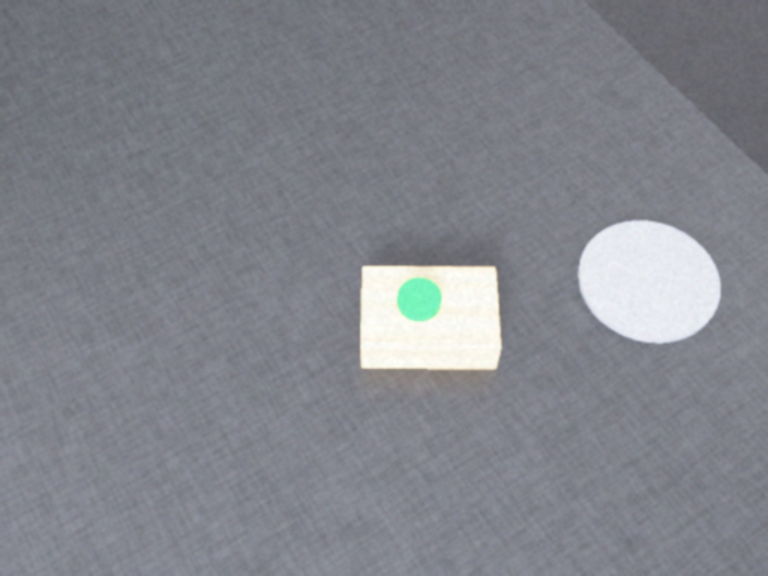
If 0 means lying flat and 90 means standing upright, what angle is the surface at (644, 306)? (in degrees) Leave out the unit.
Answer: 0
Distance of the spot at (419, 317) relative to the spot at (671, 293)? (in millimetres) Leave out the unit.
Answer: 162
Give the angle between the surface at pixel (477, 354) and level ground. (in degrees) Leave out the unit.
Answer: 89
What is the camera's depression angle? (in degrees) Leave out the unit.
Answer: 59
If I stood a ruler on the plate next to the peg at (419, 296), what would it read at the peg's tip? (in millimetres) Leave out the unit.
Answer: 7
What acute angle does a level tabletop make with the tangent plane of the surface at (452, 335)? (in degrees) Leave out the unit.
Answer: 0
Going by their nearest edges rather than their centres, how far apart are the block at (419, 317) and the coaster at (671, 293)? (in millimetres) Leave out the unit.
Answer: 56
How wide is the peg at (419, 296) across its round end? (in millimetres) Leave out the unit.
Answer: 27
